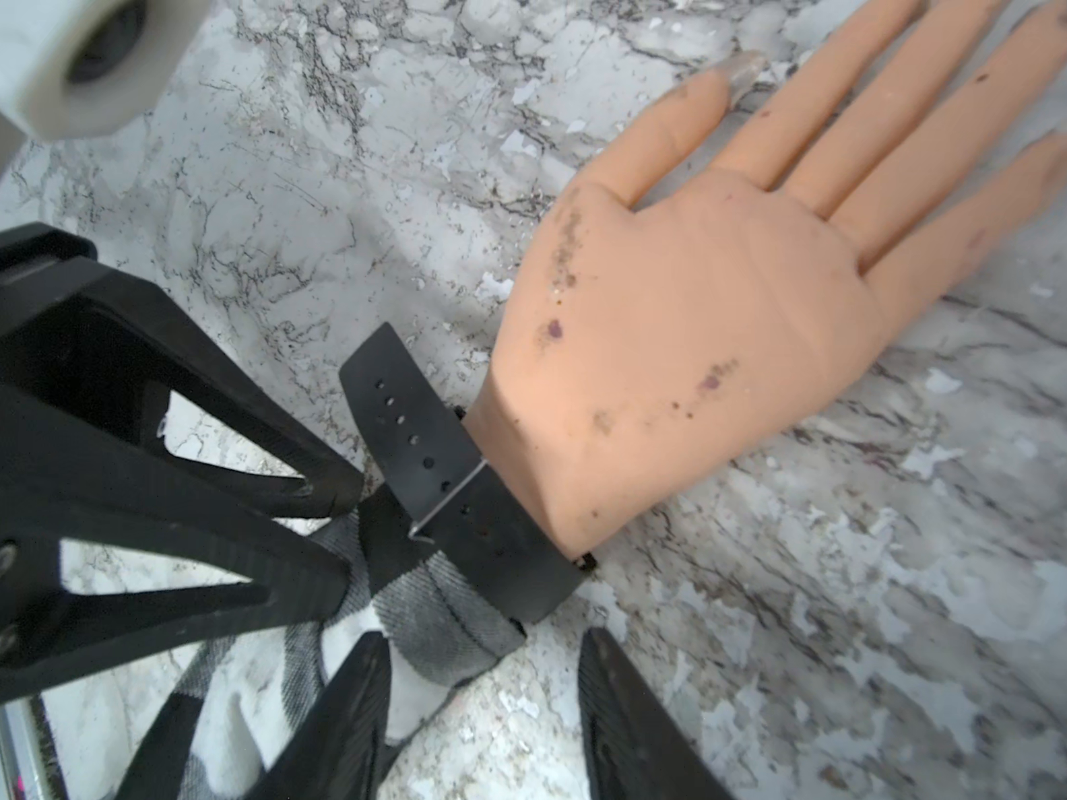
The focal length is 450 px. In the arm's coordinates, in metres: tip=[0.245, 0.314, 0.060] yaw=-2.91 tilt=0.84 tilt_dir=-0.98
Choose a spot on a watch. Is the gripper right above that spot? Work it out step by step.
Watch: at (473, 504)
Where the gripper would land: (505, 641)
Gap right in the image: about 0.001 m
Gap up in the image: about 0.030 m
Image right, in the arm's axes = (cos(yaw), sin(yaw)) = (cos(-2.91), sin(-2.91)) = (-0.973, -0.230)
Image up, in the arm's axes = (-sin(yaw), cos(yaw)) = (0.230, -0.973)
Move = gap right * image right + gap up * image up = 0.001 * (-0.973, -0.230) + 0.030 * (0.230, -0.973) = (0.006, -0.029) m
New position = tip + move = (0.245, 0.314) + (0.006, -0.029) = (0.251, 0.285) m
Distance to move = sqrt(0.006^2 + (-0.029)^2) = 0.030 m
Lined up (within 0.02 m)? 0.030 >= 0.02, so no
